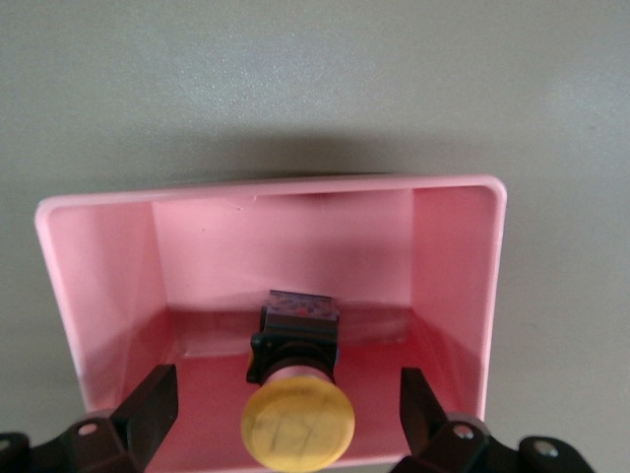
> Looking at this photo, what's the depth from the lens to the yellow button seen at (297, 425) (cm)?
12.4 centimeters
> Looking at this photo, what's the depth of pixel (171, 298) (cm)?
19.4 centimeters
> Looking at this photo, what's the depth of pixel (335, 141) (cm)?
18.0 centimeters
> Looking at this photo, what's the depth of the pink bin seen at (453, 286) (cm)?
15.7 centimeters
